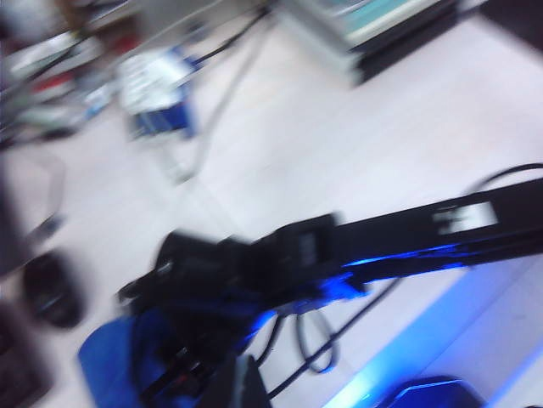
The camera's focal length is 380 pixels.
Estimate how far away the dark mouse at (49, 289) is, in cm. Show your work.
True span ≈ 10.2 cm
Edges: (36, 257), (66, 328)
Apparent span = √((66 - 36)² + (328 - 257)²) = 77 px
Depth = focal length · true span / apparent span = 380 · 10.2 / 77 = 50.3 cm
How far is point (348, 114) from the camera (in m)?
0.64
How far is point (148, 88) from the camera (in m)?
0.64
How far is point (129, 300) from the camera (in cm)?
40.2
